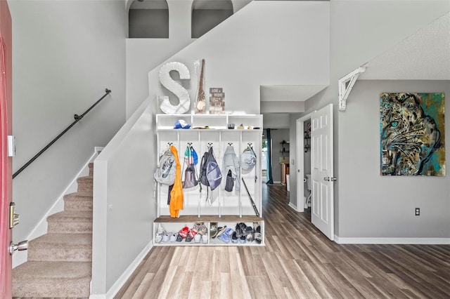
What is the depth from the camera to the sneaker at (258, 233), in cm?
313.3
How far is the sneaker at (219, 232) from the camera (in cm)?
324.2
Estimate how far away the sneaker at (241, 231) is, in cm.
320.5
